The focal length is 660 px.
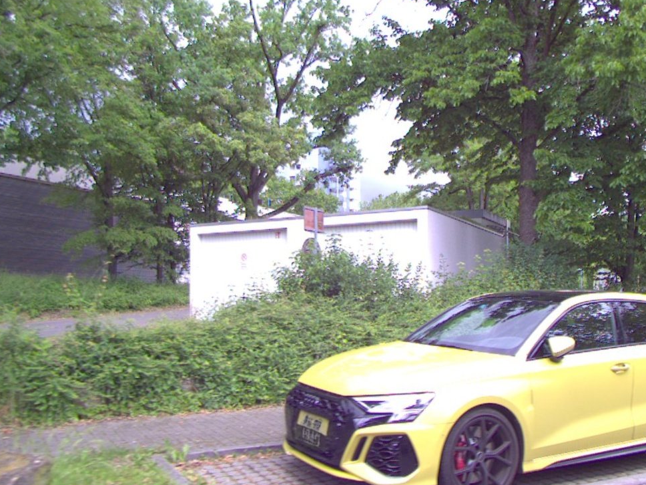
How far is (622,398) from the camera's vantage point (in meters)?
5.02

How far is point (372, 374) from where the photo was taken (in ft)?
14.5

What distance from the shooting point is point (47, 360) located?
7.12m

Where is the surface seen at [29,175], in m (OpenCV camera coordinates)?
(-14.08, -3.06, 32.38)

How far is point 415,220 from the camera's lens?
47.3ft

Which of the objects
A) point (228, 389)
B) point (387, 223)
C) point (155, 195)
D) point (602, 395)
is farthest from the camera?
point (155, 195)

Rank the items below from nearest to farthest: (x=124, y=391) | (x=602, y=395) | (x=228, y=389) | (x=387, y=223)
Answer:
(x=602, y=395)
(x=124, y=391)
(x=228, y=389)
(x=387, y=223)

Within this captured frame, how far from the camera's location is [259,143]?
26.9 metres

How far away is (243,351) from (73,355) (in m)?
1.97

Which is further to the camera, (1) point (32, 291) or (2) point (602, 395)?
(1) point (32, 291)

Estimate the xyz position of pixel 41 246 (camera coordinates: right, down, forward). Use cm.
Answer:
(-1375, 21, 3279)

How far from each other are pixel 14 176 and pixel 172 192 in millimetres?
8827

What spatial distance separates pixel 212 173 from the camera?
27961mm

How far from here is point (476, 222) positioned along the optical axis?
58.6 ft

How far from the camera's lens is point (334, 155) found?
33.5 m

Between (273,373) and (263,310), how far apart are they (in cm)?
125

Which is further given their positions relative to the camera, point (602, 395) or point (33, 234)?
point (33, 234)

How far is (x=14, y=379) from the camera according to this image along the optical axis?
6745mm

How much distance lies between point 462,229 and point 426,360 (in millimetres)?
12764

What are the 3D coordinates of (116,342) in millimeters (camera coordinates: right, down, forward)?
(-2320, 1083, 7448)

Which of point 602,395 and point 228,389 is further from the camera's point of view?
point 228,389

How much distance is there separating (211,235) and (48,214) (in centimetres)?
1904

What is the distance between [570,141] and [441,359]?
32.8ft
